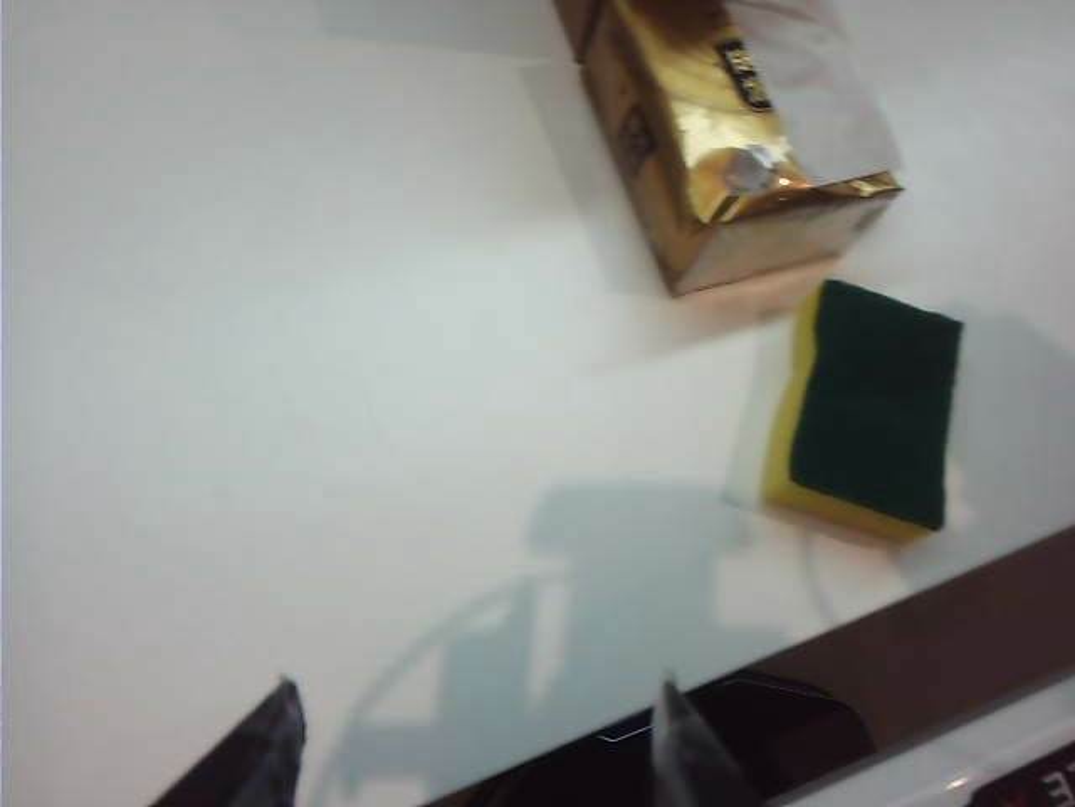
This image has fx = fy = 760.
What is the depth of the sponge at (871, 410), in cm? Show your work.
Actual size ~ 10.5 cm
Endpoints: (847, 525), (895, 302)
Size in pixels = sqrt((895 - 847)**2 + (525 - 302)**2) = 228 px
Distance = focal length * actual size / size in pixels = 760 * 10.5 / 228 = 35.0 cm
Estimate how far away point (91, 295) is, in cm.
32.2
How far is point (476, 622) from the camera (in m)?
0.301
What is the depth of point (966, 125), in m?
0.435
